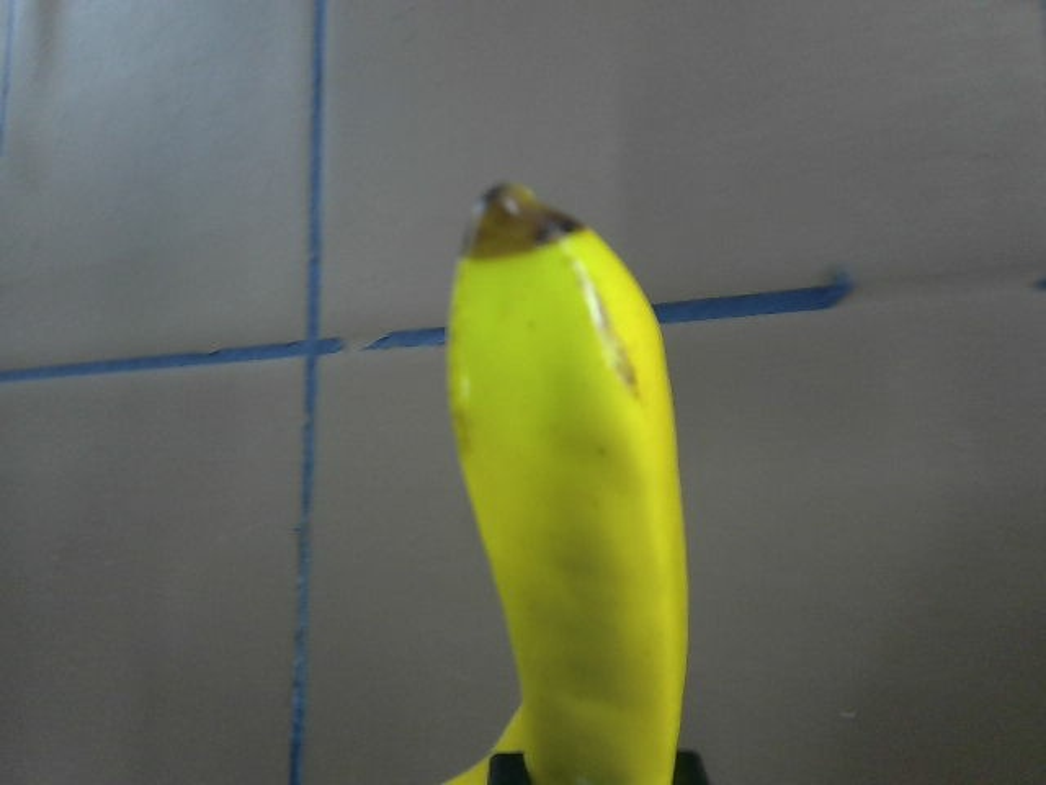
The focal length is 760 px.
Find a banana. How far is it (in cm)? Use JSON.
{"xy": [558, 376], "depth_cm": 11.4}
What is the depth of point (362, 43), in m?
0.478
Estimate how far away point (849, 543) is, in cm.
31.2
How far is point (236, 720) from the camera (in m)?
0.468
